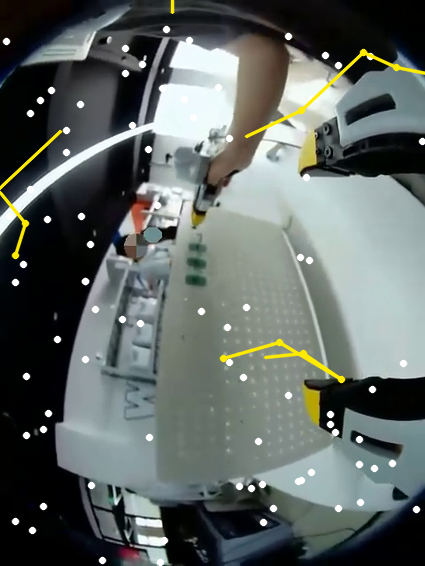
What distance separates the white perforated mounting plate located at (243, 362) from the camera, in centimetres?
32.1cm
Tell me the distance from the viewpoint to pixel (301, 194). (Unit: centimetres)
55.4cm
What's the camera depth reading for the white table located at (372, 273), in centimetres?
28.5cm
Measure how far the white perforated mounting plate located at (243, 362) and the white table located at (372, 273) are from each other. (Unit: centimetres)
31.4cm
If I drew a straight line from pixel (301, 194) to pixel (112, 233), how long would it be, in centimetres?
384.2cm
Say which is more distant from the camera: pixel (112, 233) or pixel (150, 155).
pixel (150, 155)
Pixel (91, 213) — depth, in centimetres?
253.7cm
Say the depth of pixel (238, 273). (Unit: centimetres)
45.0cm
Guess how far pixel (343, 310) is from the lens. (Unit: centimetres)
35.2cm
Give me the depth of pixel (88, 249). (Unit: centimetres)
259.6cm
